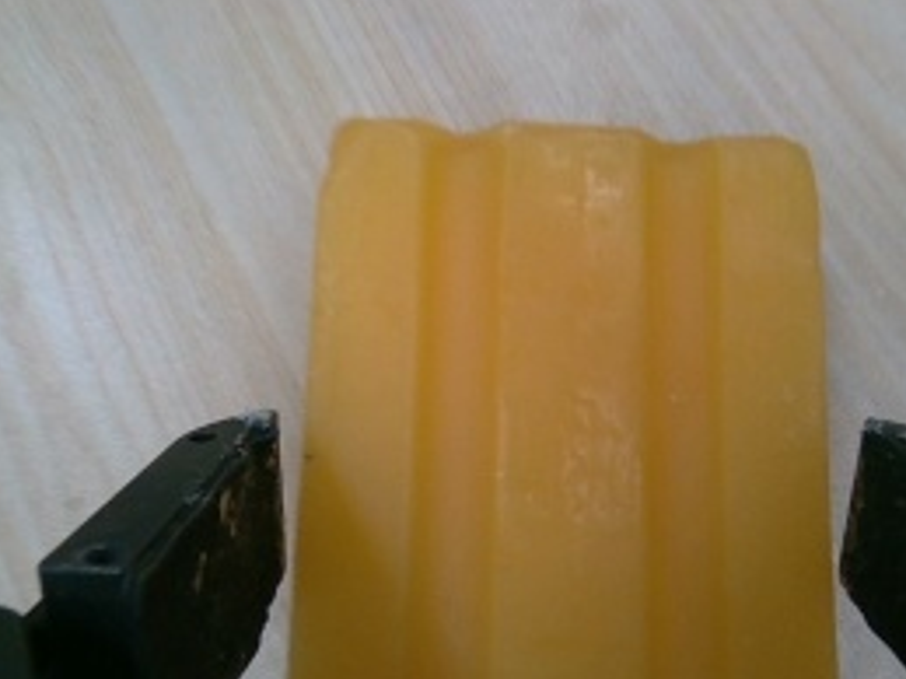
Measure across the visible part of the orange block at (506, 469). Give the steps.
Real span ≈ 6.7 cm
Edges: (302, 469), (827, 469)
Span in pixels = 827 - 302 = 525 px
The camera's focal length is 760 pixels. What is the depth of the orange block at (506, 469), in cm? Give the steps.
Distance from the camera = focal length × real span / span in pixels = 760 × 6.7 / 525 = 9.7 cm
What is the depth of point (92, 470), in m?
0.13
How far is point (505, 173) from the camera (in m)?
0.11
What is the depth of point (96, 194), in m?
0.14
